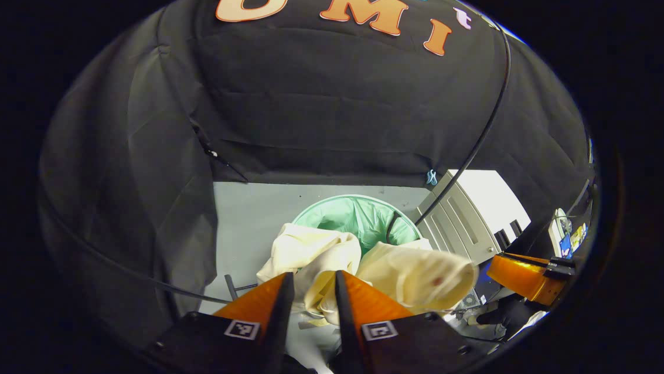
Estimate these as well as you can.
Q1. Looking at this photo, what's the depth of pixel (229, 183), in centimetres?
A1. 97.5 centimetres.

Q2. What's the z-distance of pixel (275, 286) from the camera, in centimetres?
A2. 11.0 centimetres.

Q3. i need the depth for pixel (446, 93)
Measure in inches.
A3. 26.3 inches.

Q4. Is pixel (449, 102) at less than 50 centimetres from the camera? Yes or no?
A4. No.

